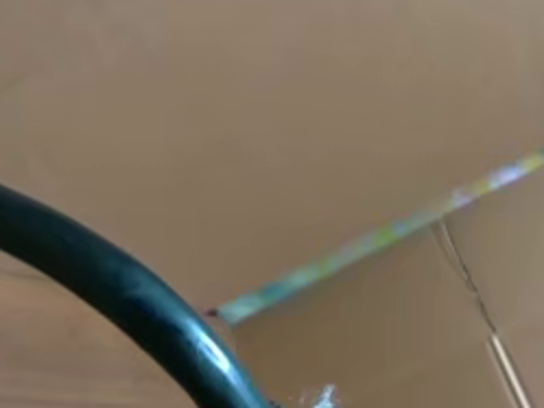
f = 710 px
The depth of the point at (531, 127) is 105.0 centimeters.
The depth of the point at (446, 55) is 81.8 centimeters.
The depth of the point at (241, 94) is 76.0 centimeters.
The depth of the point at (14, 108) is 67.2 centimeters.
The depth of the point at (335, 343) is 122.2 centimeters.
